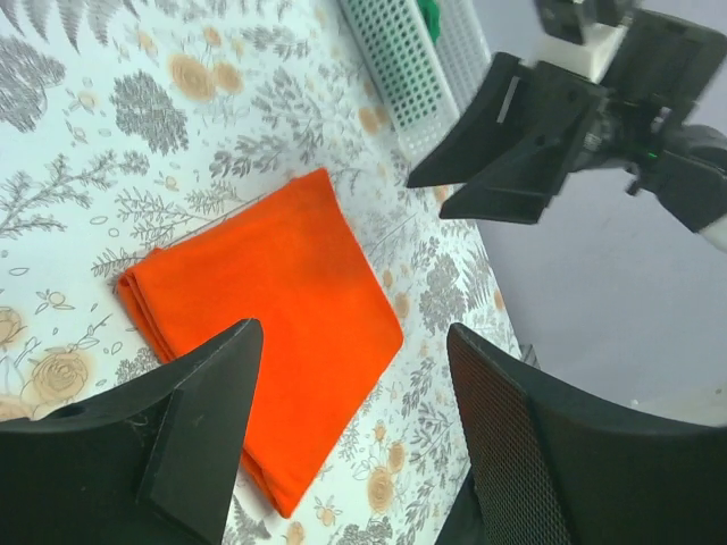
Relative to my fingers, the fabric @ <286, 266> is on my left.
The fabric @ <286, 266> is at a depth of 37.6 cm.
